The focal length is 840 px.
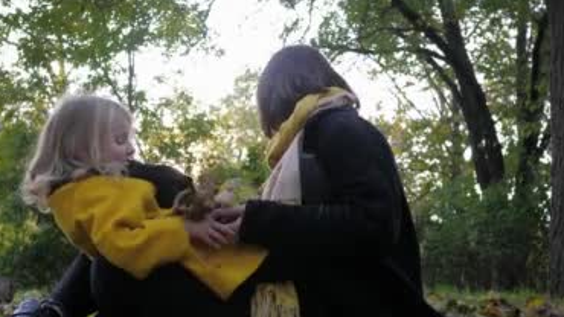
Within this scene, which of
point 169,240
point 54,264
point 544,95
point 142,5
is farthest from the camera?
point 544,95

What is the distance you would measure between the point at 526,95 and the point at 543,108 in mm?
919

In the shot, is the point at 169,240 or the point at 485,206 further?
the point at 485,206

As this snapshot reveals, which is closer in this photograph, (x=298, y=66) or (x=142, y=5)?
(x=298, y=66)

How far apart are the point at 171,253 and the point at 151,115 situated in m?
16.8

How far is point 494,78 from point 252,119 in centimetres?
1663

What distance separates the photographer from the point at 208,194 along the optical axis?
2.97m

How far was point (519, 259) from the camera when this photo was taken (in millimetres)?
15240

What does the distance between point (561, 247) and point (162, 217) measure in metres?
5.45

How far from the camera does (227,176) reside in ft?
51.6

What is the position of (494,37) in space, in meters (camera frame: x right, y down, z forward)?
(5.04, -2.87, 20.27)

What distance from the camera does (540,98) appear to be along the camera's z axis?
1741 centimetres

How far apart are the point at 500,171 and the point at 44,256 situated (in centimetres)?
969

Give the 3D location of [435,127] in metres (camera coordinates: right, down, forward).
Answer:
(4.34, -0.88, 24.08)

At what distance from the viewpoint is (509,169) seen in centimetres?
1937

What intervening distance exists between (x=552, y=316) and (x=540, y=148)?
13.3 metres

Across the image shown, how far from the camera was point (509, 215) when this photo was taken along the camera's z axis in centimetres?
1537

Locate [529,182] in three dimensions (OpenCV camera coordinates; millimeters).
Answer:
(4669, 450, 16099)

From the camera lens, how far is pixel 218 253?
3.02 meters

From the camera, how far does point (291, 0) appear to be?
1488 centimetres

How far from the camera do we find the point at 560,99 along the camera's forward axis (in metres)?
7.73

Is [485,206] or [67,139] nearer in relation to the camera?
[67,139]

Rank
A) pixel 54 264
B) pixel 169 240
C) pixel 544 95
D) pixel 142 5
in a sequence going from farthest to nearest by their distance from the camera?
pixel 544 95 → pixel 54 264 → pixel 142 5 → pixel 169 240
